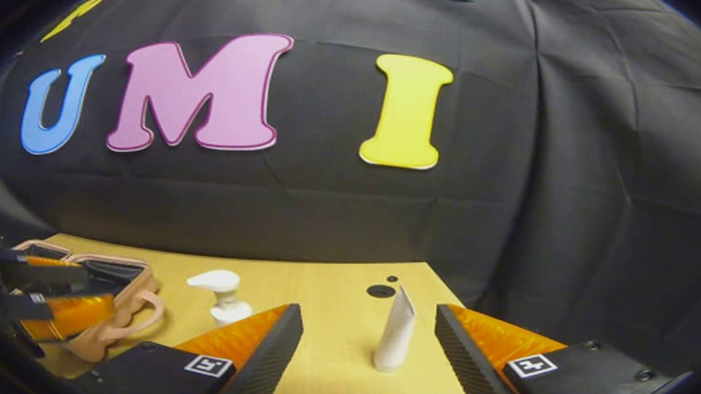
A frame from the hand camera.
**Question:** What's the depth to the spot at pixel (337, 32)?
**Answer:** Maybe 39.7 cm.

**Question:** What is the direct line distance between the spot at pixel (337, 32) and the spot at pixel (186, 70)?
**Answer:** It's about 29.5 cm.

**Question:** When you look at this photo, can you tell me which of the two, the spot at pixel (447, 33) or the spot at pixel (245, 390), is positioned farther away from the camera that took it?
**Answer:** The spot at pixel (447, 33) lies farther out.

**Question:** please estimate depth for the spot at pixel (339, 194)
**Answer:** 51.4 cm.

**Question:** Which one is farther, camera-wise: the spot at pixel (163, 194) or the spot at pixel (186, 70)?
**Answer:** The spot at pixel (163, 194) is further away.

